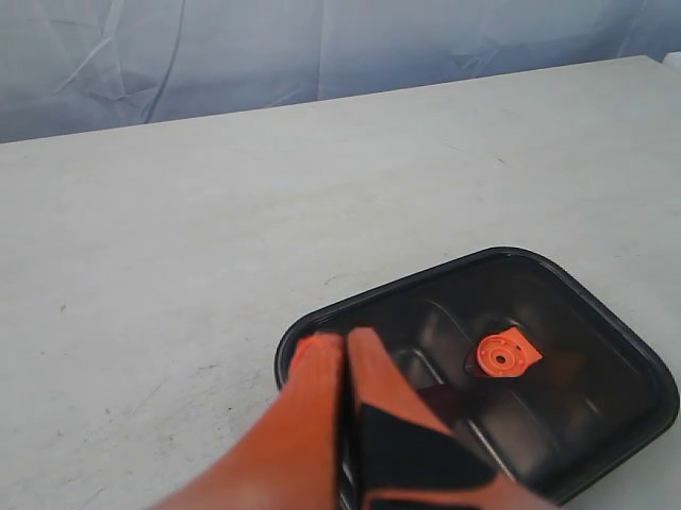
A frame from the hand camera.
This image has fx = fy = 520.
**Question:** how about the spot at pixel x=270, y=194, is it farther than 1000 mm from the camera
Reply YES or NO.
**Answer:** NO

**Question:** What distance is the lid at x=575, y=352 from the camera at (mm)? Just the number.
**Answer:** 365

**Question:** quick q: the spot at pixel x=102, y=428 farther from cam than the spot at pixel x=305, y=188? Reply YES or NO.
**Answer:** NO

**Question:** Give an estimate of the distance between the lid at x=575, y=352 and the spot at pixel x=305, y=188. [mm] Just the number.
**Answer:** 275

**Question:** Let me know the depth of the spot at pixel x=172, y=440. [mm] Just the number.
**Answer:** 320

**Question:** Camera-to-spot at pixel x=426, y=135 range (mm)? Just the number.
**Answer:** 609

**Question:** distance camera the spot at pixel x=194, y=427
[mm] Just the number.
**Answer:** 327

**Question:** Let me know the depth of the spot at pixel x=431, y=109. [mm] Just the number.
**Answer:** 655

